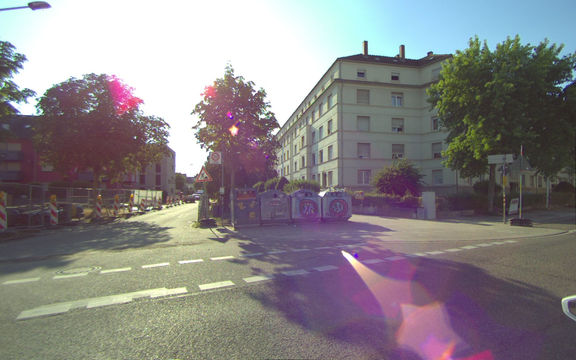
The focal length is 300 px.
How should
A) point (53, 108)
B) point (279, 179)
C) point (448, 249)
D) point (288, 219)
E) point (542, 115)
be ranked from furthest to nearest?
point (279, 179)
point (53, 108)
point (542, 115)
point (288, 219)
point (448, 249)

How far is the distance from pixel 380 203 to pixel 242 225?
9.01 meters

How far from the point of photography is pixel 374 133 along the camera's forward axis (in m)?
34.4

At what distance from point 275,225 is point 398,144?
26666 mm

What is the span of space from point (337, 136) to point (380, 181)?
40.3 ft

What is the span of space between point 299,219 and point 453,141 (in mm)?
11952

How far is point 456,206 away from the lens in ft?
61.5

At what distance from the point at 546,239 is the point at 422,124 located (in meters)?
28.9

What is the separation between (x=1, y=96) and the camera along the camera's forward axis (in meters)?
12.2

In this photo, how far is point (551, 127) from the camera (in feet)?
53.9

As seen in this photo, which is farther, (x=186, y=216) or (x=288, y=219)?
(x=186, y=216)

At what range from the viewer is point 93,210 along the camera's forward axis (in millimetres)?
22362

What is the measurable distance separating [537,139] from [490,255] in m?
15.5

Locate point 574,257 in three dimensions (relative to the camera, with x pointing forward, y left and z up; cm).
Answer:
(651, -626, -160)

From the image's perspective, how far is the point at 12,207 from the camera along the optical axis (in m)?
15.0

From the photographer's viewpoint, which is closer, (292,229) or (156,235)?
(156,235)

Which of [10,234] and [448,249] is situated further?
[10,234]

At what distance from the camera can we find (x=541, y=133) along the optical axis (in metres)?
17.7

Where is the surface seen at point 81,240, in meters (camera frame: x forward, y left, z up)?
(9.27, 6.54, -1.75)

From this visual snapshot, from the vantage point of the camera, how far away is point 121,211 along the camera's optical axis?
22773 mm

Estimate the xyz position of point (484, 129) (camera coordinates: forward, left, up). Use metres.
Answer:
(17.41, -11.45, 3.01)

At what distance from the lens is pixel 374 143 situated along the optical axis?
34.4 m

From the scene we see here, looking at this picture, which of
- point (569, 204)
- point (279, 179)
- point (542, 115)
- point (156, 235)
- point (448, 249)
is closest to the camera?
point (448, 249)
